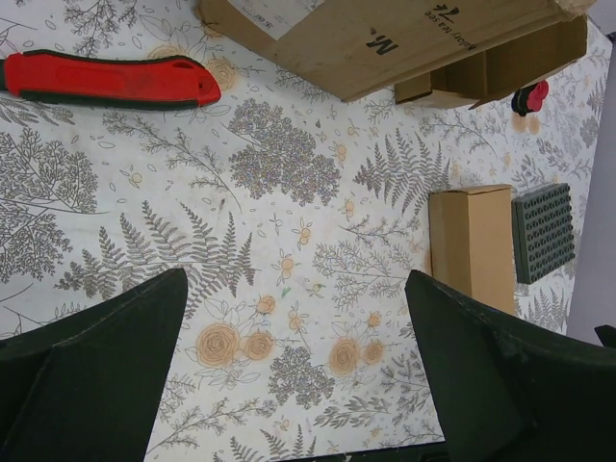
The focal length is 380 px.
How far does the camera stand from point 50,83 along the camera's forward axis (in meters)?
0.251

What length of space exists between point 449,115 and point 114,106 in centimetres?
38.8

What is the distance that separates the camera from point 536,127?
1.898 feet

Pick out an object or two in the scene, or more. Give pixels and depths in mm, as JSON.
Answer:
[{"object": "red cutter", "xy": [106, 79], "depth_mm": 265}]

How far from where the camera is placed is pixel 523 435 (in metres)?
0.074

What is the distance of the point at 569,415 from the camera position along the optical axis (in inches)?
2.42

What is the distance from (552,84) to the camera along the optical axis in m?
0.596

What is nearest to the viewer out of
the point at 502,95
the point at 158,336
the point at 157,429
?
the point at 158,336

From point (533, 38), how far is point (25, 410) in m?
0.428

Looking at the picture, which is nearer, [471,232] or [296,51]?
[296,51]

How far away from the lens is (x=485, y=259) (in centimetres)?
44.5

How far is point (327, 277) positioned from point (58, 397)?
33.3 cm

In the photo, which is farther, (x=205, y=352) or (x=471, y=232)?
(x=471, y=232)

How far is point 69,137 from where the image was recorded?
27.3 centimetres

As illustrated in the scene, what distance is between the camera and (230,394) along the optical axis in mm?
348

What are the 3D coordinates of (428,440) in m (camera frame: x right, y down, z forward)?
(0.169, 0.271, 0.492)

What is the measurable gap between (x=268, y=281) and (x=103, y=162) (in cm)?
17.3

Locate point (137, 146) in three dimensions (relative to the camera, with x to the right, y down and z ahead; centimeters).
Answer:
(-12.9, -6.9, 29.7)
